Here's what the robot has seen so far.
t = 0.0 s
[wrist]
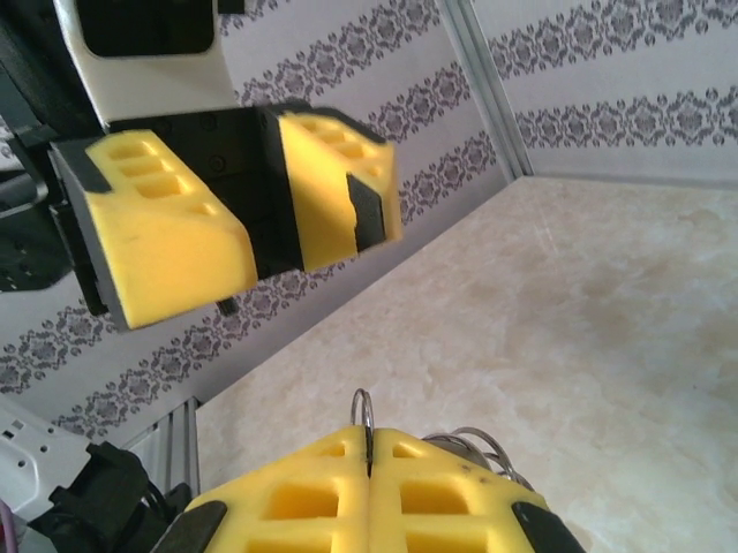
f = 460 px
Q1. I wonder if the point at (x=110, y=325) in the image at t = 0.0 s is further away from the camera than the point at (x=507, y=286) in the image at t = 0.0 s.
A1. yes

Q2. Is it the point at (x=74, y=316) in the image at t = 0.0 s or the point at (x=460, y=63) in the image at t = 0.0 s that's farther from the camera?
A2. the point at (x=460, y=63) in the image at t = 0.0 s

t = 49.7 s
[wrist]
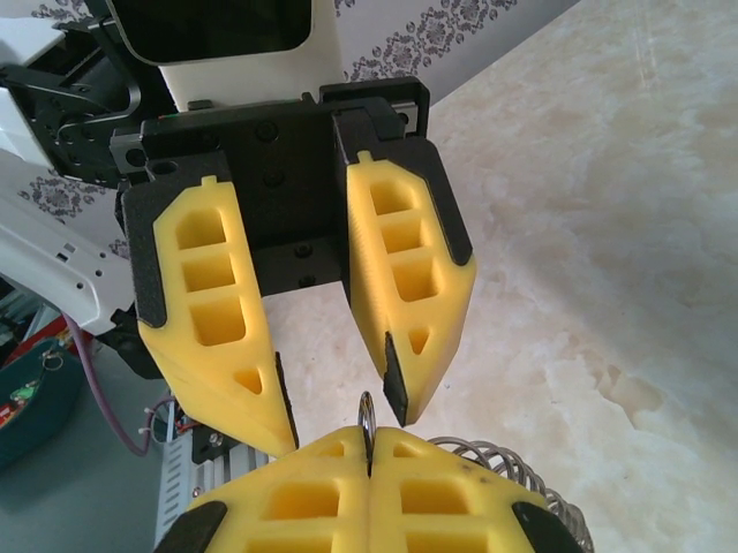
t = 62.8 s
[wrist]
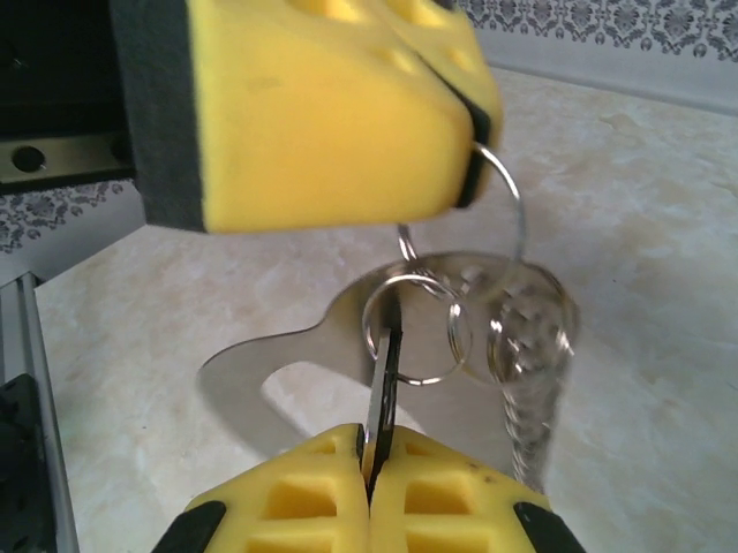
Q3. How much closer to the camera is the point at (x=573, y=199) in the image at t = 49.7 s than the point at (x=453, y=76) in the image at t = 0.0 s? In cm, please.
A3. 37.9 cm

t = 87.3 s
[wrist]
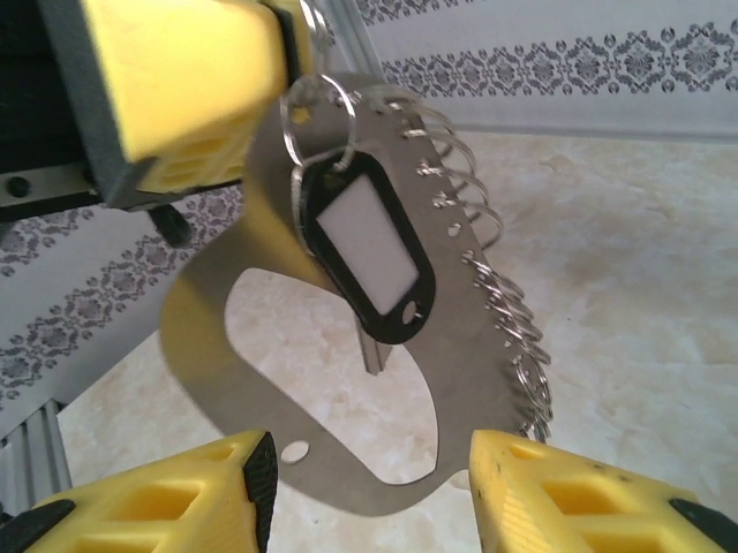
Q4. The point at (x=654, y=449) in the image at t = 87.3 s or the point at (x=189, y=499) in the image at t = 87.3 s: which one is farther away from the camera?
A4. the point at (x=654, y=449) in the image at t = 87.3 s

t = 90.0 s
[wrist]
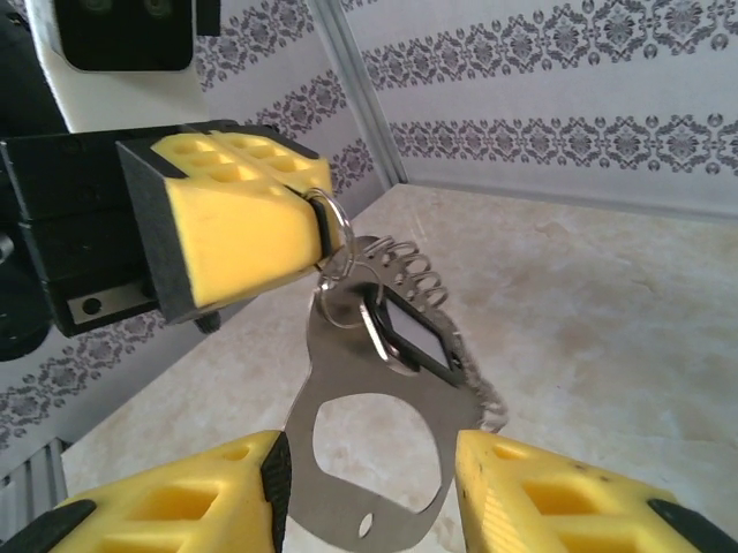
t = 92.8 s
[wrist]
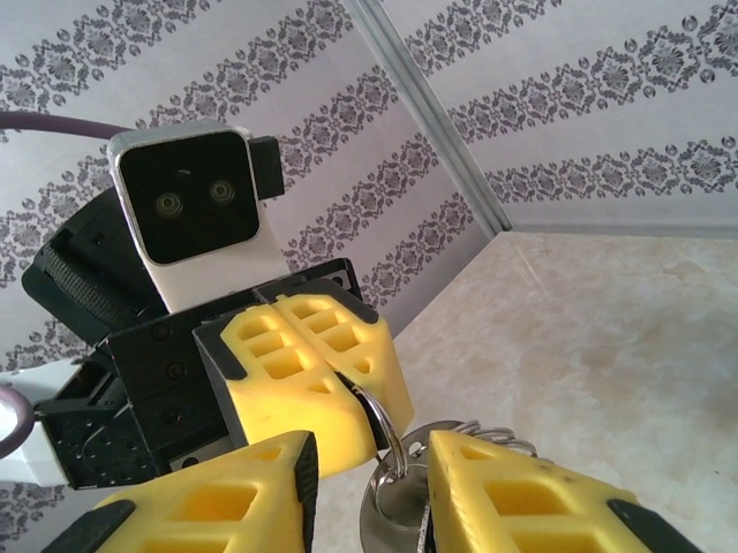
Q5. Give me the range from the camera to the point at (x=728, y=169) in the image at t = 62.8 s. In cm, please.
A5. 41.8 cm

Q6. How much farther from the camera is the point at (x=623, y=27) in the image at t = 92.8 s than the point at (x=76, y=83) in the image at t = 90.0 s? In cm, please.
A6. 33.6 cm

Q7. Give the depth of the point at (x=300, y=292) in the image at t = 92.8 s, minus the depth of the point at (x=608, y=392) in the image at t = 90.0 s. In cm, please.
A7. -22.7 cm

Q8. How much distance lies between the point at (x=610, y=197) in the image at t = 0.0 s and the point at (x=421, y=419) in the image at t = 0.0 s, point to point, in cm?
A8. 42.1 cm

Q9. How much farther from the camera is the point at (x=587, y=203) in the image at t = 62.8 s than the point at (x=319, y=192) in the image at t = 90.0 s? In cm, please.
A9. 31.6 cm

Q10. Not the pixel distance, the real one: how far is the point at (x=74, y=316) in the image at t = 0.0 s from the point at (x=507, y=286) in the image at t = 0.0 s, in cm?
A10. 62.7 cm

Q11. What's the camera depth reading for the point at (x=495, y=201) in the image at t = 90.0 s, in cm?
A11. 69.9 cm

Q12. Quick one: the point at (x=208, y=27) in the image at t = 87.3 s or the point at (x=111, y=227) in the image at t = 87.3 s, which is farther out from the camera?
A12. the point at (x=111, y=227) in the image at t = 87.3 s

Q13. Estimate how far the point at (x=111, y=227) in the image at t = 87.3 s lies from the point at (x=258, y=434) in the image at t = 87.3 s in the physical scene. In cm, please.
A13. 66.1 cm

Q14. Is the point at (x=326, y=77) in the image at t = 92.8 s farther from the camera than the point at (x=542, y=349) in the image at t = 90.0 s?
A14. yes

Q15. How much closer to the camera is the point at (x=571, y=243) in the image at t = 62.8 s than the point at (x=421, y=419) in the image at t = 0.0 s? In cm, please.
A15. 6.3 cm

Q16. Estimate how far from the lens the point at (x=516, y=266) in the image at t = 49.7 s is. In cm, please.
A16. 40.5 cm

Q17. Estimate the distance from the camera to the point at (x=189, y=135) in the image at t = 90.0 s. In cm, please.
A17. 14.3 cm

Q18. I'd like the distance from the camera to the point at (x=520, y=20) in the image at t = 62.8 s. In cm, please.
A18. 65.1 cm

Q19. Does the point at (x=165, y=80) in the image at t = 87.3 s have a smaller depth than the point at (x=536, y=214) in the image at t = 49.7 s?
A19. yes

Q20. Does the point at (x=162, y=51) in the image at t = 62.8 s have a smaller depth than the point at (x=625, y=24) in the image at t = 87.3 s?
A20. yes

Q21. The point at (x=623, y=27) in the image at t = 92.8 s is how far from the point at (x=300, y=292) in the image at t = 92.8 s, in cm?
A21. 51.2 cm

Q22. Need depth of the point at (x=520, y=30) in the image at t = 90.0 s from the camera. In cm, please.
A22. 55.5 cm

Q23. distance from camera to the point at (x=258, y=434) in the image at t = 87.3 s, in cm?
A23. 8.6 cm

